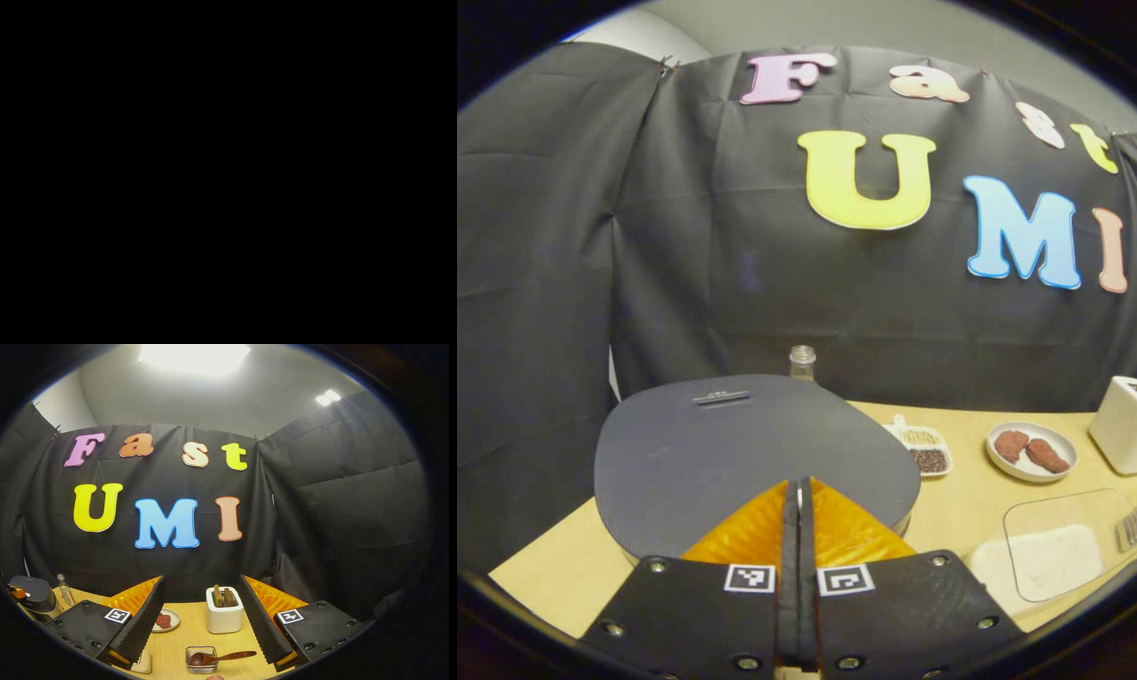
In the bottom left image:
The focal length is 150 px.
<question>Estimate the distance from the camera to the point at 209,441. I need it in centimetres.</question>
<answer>110.5 cm</answer>
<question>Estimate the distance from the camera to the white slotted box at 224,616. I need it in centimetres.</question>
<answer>37.2 cm</answer>
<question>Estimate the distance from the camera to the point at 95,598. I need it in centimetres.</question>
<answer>45.4 cm</answer>
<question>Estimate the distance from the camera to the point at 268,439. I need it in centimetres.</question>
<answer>131.0 cm</answer>
